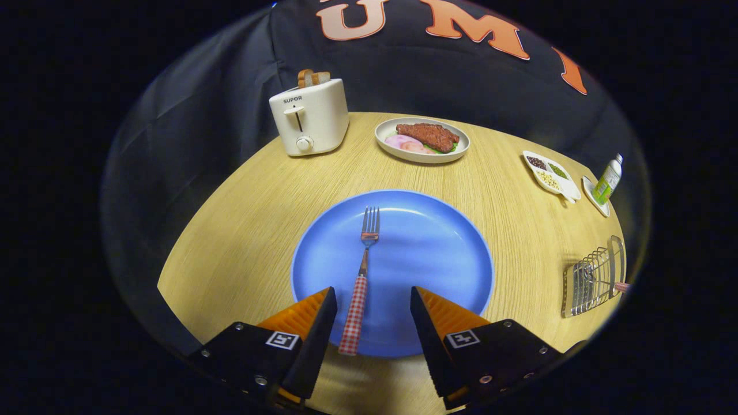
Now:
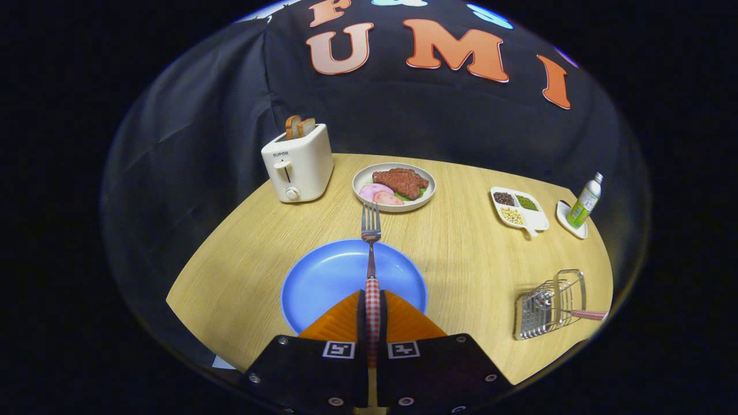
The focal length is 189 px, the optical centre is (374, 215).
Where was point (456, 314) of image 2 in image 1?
[513, 284]
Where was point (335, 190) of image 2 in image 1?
[354, 142]
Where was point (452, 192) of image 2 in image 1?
[484, 151]
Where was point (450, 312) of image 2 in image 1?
[506, 280]
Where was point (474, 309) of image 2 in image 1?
[528, 279]
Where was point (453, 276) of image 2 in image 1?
[504, 238]
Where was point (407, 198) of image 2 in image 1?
[439, 151]
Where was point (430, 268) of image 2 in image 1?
[479, 227]
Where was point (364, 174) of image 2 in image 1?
[386, 127]
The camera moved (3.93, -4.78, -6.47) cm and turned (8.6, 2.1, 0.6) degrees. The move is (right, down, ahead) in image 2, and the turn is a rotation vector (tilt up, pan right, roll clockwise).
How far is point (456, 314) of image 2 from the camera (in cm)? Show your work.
Match in image 1: (513, 284)
Lens distortion: too large to triangulate
Depth by eye ≈ 21.7 cm
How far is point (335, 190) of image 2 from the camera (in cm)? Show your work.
Match in image 1: (354, 142)
Lens distortion: too large to triangulate
Depth by eye ≈ 48.3 cm
